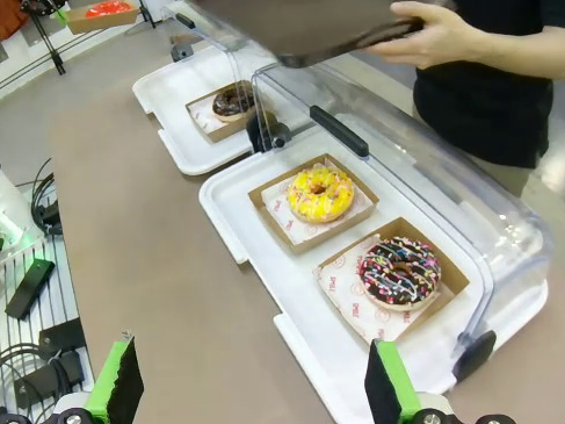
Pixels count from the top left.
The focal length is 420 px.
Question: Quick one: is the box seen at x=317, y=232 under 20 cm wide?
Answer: Yes.

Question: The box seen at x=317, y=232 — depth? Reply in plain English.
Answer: Relative to the camera, the box seen at x=317, y=232 sits at a depth of 56.3 cm.

